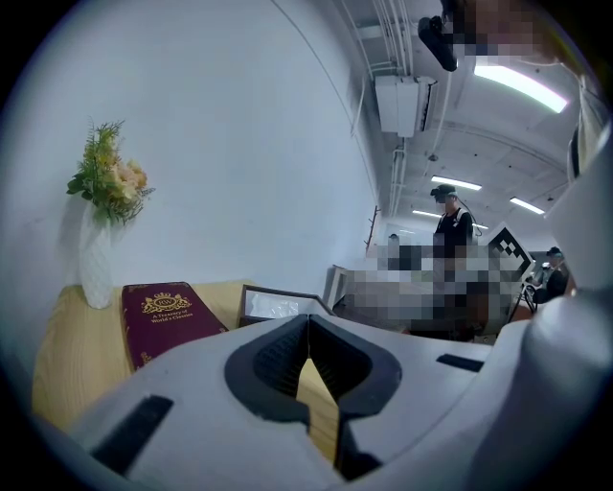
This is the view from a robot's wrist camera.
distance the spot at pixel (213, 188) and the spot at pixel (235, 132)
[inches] 7.8 inches
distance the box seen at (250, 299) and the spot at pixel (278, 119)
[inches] 26.3 inches
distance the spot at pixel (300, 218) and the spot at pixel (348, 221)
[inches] 33.4 inches
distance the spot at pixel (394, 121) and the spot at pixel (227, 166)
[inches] 88.1 inches
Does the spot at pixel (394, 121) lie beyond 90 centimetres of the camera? yes
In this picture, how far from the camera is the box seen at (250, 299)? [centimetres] 28.3 centimetres
